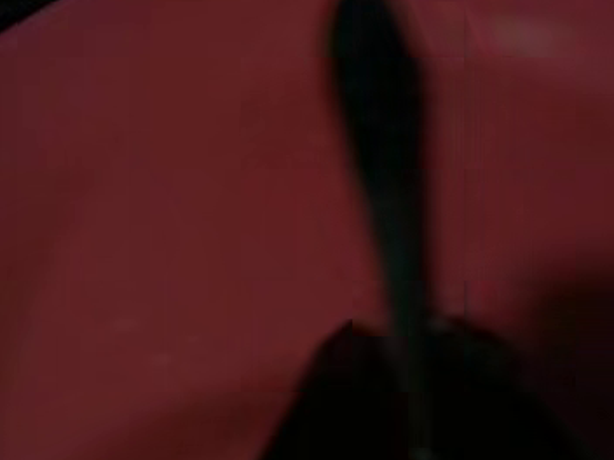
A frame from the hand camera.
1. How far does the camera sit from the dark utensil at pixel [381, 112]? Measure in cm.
12.5 cm.
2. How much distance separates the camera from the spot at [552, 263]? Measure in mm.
116 mm.
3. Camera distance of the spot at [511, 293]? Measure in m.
0.114 m.
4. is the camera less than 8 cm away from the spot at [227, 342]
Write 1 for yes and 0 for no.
0
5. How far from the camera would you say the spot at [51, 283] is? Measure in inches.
4.8 in.
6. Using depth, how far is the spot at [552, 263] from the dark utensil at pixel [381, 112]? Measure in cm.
3.9 cm.
